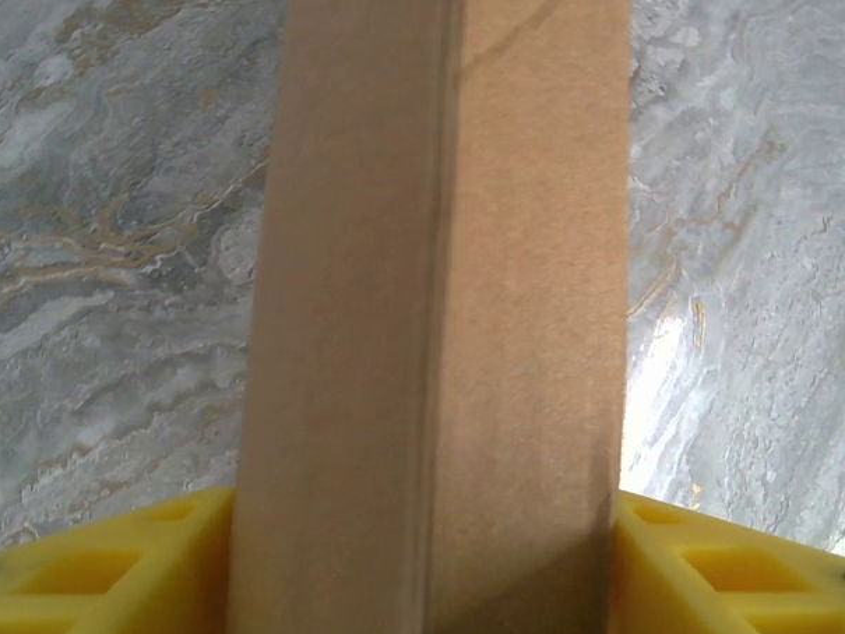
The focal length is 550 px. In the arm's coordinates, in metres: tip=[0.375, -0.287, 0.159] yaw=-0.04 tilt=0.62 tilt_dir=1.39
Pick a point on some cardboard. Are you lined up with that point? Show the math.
Cardboard: pixel (428, 481)
Spot straight below the gripper: (412, 519)
Gap right in the image ≈ -0.001 m
Gap up in the image ≈ 0.010 m
Image right, in the arm's axes = (cos(yaw), sin(yaw)) = (cos(-0.04), sin(-0.04)) = (0.999, -0.040)
Image up, in the arm's axes = (-sin(yaw), cos(yaw)) = (0.040, 0.999)
Move = gap right * image right + gap up * image up = -0.001 * (0.999, -0.040) + 0.010 * (0.040, 0.999) = (-0.001, 0.010) m
New position = tip + move = (0.375, -0.287) + (-0.001, 0.010) = (0.374, -0.277) m
Length of the move = sqrt((-0.001)^2 + 0.010^2) = 0.010 m
Lined up (within 0.02 m)? 0.010 < 0.02, so yes
